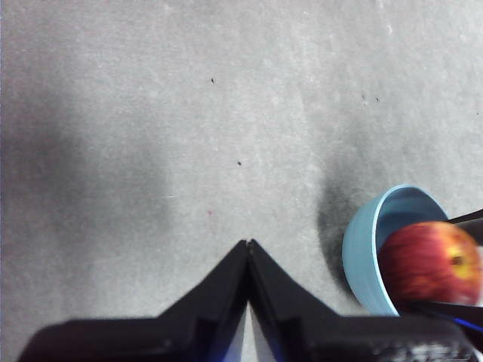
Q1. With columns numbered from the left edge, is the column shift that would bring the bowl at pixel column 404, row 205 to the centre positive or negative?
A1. negative

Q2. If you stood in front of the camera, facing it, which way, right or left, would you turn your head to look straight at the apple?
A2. left

